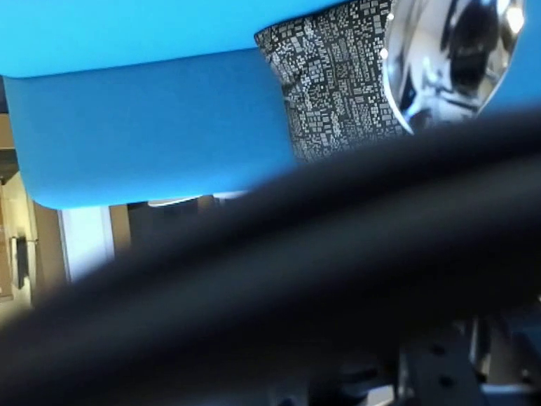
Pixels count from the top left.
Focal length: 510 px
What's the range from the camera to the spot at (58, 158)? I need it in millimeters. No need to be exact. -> It's about 1287 millimetres away.
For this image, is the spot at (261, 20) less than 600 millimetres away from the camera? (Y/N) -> N
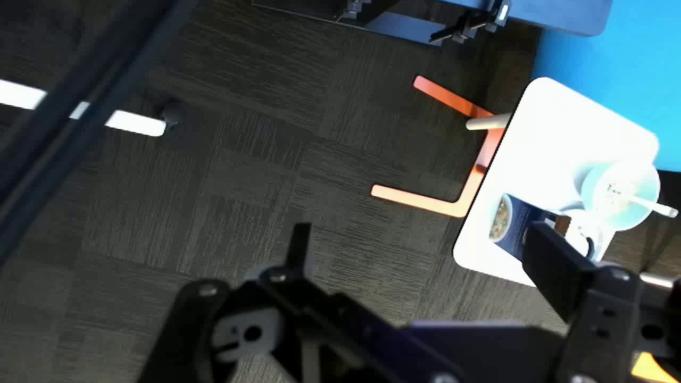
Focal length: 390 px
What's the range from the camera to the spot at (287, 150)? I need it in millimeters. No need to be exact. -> It's about 1323 millimetres away.
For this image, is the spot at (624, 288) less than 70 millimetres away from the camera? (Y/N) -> N
